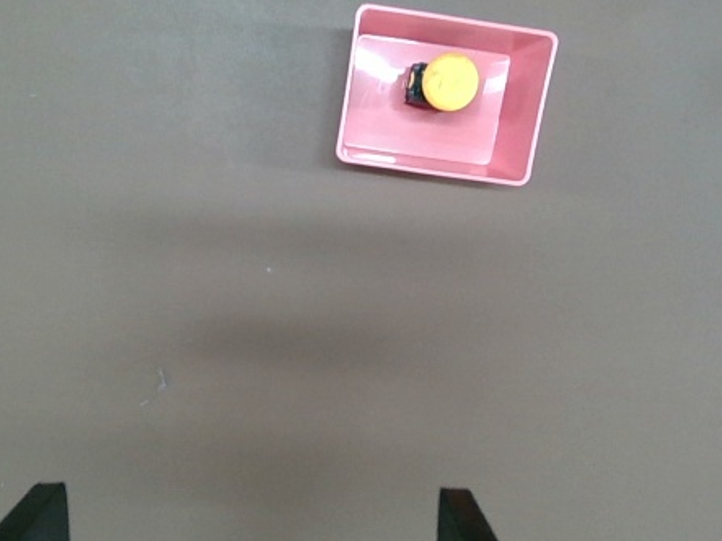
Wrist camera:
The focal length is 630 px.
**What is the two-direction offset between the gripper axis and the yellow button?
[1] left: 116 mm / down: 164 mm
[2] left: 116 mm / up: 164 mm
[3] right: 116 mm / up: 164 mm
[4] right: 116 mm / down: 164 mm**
[3] right: 116 mm / up: 164 mm

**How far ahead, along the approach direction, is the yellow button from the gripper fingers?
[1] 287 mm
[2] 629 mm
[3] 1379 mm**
[1] 287 mm

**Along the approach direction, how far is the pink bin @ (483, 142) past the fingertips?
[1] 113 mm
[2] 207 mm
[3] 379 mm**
[3] 379 mm

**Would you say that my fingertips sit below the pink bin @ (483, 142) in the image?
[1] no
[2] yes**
[2] yes

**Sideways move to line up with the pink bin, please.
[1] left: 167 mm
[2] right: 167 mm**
[2] right: 167 mm

